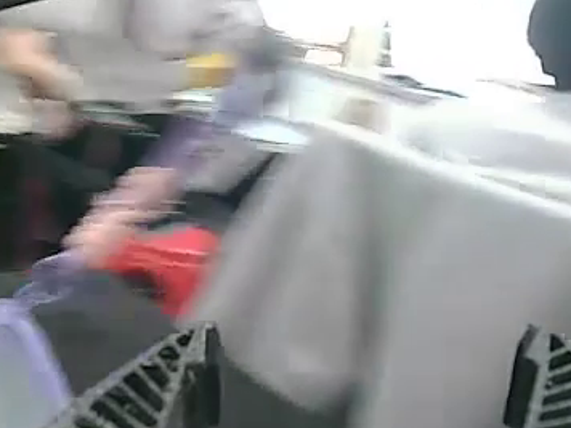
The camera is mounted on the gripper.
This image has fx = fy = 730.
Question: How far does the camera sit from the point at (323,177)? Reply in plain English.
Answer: 77.0 cm.

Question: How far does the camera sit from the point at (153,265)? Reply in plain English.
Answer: 201.4 cm.

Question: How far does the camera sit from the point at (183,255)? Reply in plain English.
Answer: 202.4 cm.

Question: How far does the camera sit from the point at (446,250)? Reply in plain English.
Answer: 72.5 cm.

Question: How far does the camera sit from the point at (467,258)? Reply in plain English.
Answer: 71.4 cm.

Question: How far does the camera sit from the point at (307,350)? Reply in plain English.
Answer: 73.1 cm.

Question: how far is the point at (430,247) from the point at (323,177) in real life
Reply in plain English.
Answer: Estimated: 13.4 cm.

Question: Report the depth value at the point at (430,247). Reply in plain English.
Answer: 73.7 cm, roughly.

